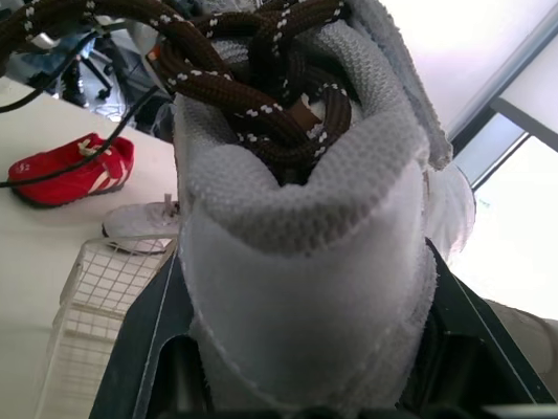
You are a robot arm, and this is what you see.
[INFO] depth reading for pixel x=422, y=282: 7 cm
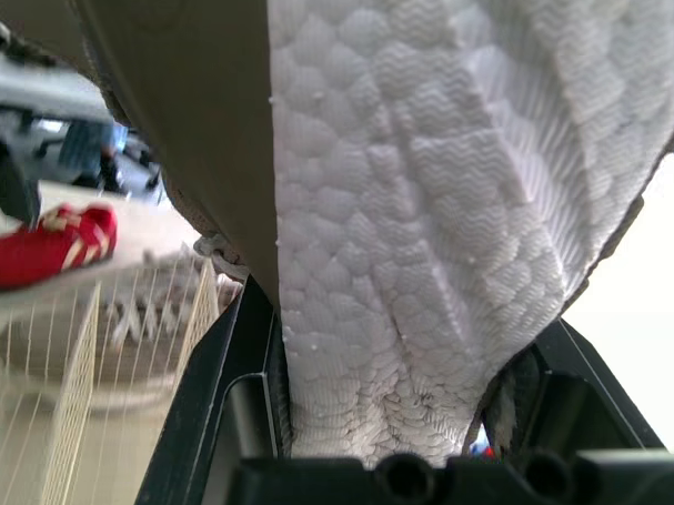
[INFO] depth reading for pixel x=144, y=391: 39 cm
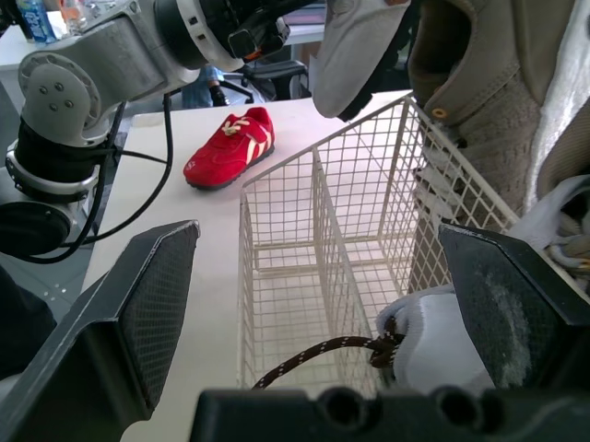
[INFO] depth reading for pixel x=27, y=138: 25 cm
